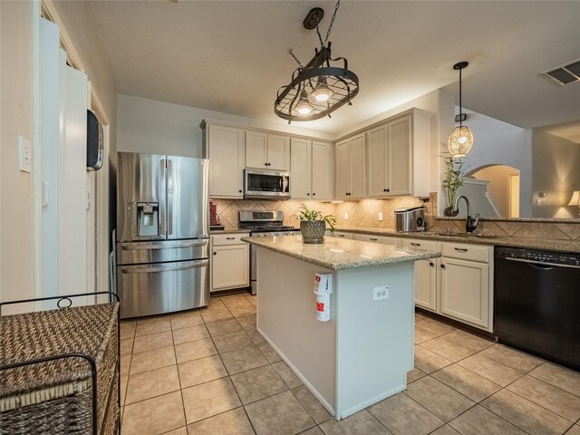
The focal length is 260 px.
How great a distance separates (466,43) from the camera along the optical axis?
7.85 feet

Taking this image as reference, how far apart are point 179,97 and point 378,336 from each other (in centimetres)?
367

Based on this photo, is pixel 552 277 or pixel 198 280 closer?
pixel 552 277

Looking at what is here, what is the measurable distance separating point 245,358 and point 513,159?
6258mm

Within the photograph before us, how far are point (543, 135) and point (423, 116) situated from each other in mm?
3767

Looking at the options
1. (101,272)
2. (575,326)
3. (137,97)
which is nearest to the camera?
(575,326)

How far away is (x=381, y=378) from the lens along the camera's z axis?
62.5 inches

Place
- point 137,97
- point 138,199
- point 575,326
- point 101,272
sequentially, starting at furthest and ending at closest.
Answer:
point 137,97 → point 138,199 → point 101,272 → point 575,326

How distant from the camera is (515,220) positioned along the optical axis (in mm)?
2646

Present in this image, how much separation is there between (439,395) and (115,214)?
11.2 ft

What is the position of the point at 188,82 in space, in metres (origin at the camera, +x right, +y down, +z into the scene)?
(-1.23, -1.63, 3.11)

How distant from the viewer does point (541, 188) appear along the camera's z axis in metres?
5.13

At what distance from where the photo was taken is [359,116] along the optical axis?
422cm

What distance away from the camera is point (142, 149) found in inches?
140

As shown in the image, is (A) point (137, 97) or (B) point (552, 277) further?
(A) point (137, 97)

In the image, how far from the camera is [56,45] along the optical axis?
1.17 m

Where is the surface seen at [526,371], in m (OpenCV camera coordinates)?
(1.72, 1.12, 1.89)

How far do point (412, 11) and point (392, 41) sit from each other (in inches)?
14.0

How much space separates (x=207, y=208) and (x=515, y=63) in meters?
3.73

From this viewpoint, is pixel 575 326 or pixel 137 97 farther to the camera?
pixel 137 97

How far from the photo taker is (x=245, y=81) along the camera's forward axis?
307cm

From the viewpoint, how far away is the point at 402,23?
7.00 ft

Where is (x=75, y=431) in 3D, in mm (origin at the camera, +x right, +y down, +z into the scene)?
(-438, 438, 528)
